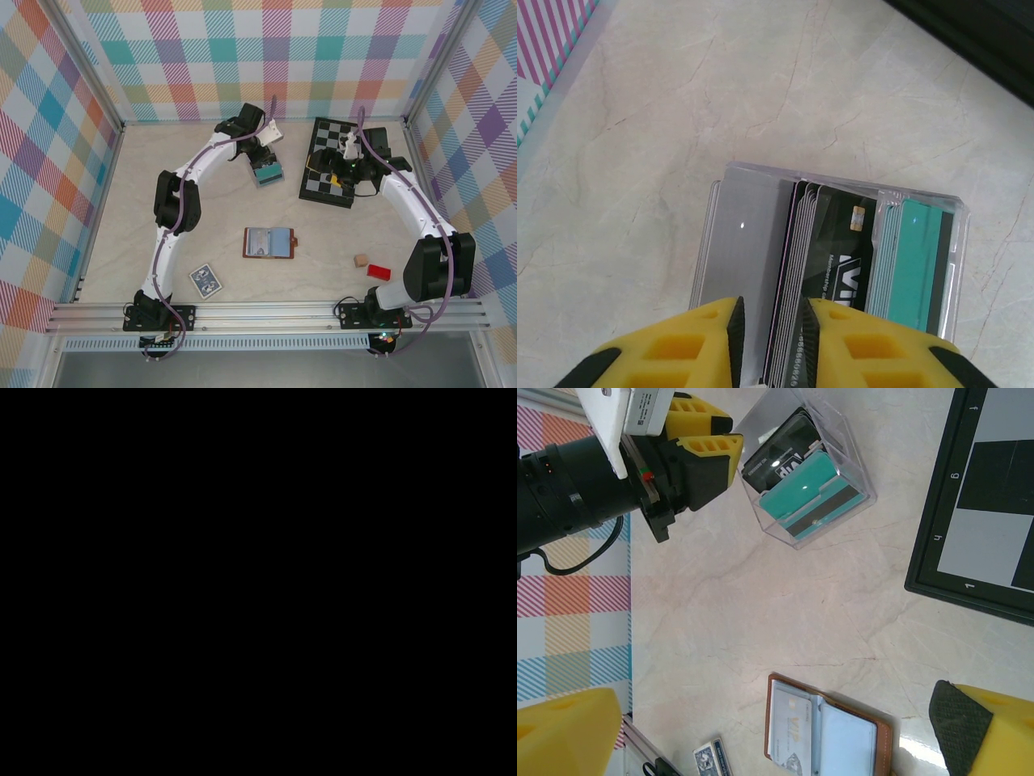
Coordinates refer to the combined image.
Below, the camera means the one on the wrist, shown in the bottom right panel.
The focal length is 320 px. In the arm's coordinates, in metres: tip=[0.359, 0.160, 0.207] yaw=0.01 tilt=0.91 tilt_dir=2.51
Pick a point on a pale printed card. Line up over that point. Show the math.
Pale printed card: at (790, 731)
Where the gripper would land: (970, 635)
Error right in the picture: about -0.176 m
Error up in the picture: about -0.120 m
Picture right, in the arm's axes = (cos(yaw), sin(yaw)) = (cos(0.01), sin(0.01)) = (1.000, 0.010)
Picture up, in the arm's axes = (-sin(yaw), cos(yaw)) = (-0.010, 1.000)
Move = error right * picture right + error up * picture up = -0.176 * (1.000, 0.010) + (-0.120) * (-0.010, 1.000) = (-0.175, -0.122) m
Target = tip + move = (0.359, 0.160) + (-0.175, -0.122) = (0.184, 0.038) m
Length of the move = sqrt((-0.175)^2 + (-0.122)^2) = 0.213 m
Lined up before the move (within 0.02 m)? 0.213 >= 0.02, so no
